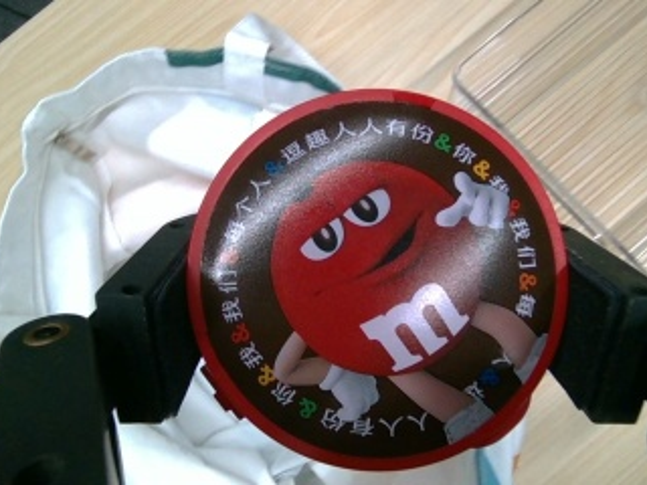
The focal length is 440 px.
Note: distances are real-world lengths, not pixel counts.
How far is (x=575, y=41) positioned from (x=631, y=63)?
4.0 cm

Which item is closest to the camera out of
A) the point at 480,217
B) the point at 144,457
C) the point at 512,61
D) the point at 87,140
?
the point at 480,217

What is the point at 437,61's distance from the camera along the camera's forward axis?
309mm

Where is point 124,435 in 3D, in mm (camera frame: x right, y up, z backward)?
(-107, -104, -238)

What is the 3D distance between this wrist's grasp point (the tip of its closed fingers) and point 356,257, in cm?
3.7

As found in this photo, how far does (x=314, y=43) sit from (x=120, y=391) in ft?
0.993

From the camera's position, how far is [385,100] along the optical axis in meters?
0.075

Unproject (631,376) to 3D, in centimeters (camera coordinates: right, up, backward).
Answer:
(5.2, -2.3, -7.1)

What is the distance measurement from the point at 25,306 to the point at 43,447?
22.3 cm

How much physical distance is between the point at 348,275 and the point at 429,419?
0.028m

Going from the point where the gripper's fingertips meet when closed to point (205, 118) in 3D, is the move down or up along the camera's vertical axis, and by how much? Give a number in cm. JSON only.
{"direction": "up", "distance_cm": 7.7}

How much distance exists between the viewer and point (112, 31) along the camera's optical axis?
1.118ft

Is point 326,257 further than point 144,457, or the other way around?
point 144,457

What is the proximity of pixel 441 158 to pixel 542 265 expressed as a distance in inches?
1.00

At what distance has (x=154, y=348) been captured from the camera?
7.2 centimetres

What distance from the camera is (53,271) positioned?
24.9 centimetres

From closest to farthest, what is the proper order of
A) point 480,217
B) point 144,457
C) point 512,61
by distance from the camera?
point 480,217
point 144,457
point 512,61

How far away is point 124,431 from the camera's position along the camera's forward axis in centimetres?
23.9

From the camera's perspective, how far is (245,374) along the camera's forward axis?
76 mm

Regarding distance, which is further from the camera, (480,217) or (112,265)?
(112,265)

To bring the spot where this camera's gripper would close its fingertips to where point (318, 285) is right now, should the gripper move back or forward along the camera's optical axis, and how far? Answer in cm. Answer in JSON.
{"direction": "back", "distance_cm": 3.6}

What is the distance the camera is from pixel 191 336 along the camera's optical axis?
8.4 cm

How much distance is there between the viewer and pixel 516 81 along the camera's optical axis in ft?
0.983

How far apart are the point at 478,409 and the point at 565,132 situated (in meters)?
0.275

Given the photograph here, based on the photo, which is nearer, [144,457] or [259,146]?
[259,146]

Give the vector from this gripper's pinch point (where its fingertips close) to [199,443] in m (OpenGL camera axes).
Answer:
(-0.086, -0.117, -0.149)

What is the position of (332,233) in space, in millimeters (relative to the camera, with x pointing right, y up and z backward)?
(2, 2, -75)
